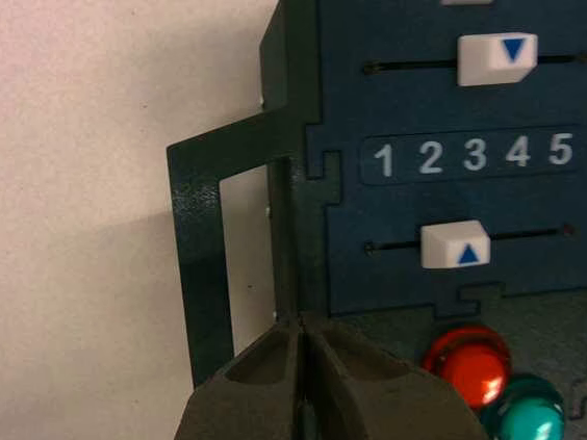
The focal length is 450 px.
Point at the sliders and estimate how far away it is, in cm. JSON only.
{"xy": [454, 246], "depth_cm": 13.6}
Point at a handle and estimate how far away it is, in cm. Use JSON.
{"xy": [206, 261], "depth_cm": 14.4}
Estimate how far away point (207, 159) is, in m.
0.14
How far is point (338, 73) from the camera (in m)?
0.13
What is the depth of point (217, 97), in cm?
21.0
